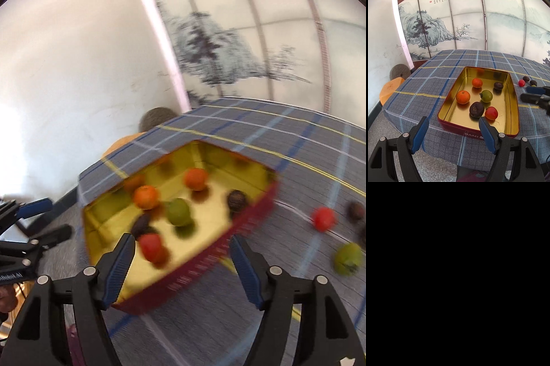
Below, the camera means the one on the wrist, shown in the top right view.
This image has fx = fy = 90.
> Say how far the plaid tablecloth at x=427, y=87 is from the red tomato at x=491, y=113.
Approximately 10.0 in.
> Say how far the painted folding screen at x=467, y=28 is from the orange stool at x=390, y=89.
Approximately 44.9 in.
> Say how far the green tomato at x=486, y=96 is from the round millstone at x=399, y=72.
Approximately 63.9 in.
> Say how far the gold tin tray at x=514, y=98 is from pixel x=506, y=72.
Approximately 4.6 in.
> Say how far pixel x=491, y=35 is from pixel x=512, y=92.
Approximately 35.1 in.
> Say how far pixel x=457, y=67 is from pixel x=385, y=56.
Approximately 57.5 in.
